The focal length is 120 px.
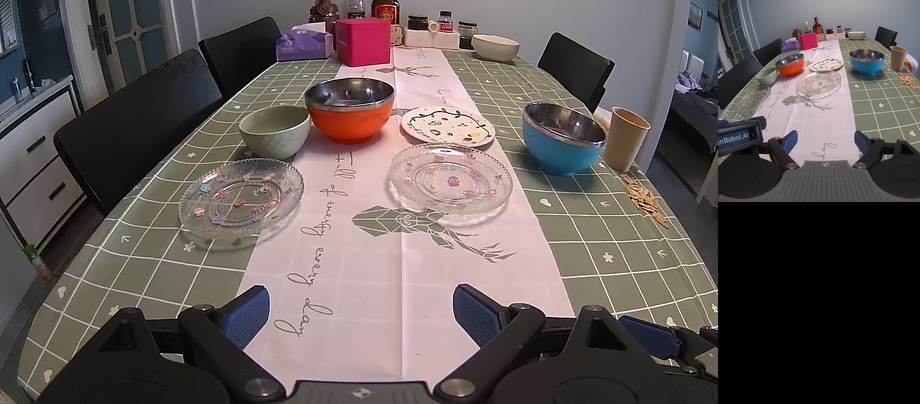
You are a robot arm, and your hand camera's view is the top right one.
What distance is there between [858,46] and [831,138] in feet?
2.283

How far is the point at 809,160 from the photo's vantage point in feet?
0.636

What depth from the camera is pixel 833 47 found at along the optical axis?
73.7 centimetres

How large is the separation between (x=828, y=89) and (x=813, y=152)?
0.201m

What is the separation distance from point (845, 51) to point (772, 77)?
0.452 m

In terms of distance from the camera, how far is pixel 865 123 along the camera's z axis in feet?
0.764

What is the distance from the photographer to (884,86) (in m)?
0.317

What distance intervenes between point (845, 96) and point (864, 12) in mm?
1082

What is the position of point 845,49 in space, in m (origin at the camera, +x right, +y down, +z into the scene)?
(0.161, -0.334, 0.679)

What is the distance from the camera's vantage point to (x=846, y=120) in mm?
249

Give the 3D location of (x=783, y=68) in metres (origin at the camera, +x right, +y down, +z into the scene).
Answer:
(-0.140, -0.127, 0.435)

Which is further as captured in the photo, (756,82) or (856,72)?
(756,82)

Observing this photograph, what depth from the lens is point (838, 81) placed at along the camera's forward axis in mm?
366

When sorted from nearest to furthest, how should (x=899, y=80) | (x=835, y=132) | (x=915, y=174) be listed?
(x=915, y=174)
(x=835, y=132)
(x=899, y=80)

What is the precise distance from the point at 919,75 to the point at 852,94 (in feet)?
5.078

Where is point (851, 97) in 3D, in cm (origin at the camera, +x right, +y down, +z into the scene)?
(8.6, -1.0, 30.7)

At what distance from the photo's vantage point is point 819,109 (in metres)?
0.295

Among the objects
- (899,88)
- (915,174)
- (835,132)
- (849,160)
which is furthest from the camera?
(899,88)

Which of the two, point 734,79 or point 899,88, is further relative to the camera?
point 734,79

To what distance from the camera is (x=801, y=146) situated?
0.220m

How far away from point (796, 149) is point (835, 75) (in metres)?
0.280

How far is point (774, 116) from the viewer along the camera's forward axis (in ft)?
1.012

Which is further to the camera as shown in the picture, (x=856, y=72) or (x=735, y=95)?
(x=735, y=95)
